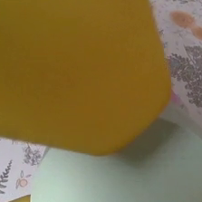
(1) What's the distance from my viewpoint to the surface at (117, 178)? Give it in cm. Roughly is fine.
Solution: 6
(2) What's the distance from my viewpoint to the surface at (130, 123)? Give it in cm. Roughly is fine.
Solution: 6
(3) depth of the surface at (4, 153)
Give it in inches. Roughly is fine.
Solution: 15
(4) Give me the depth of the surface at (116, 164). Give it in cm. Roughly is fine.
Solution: 6
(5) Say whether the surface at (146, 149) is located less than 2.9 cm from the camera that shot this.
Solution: no
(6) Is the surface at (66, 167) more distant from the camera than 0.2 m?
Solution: no
